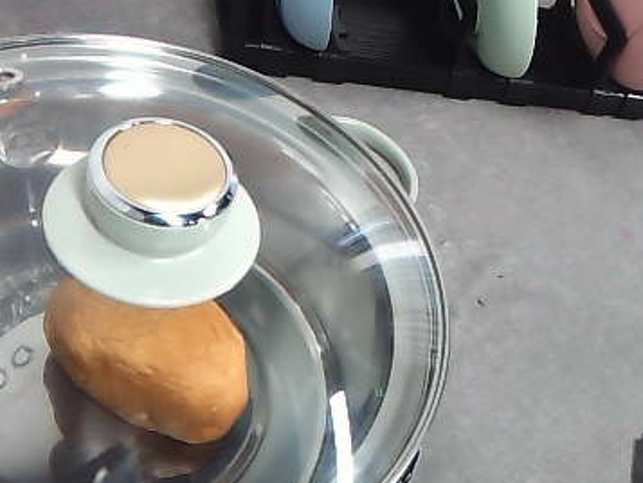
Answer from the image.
Out of the potato at pixel x=148, y=357 and the point at x=285, y=53, the one further from the camera is the point at x=285, y=53.
Taking depth into account, the point at x=58, y=9 and the potato at pixel x=148, y=357 are 0.36 m apart.
Measured from the camera, the point at x=586, y=296 is 0.56 m away.
Of the point at x=4, y=386 and the point at x=620, y=157, the camera is farther from the point at x=620, y=157.
Along the camera's viewing axis, the point at x=606, y=40 is 0.67 m out.
The depth of the point at x=58, y=9 is 0.60 m.
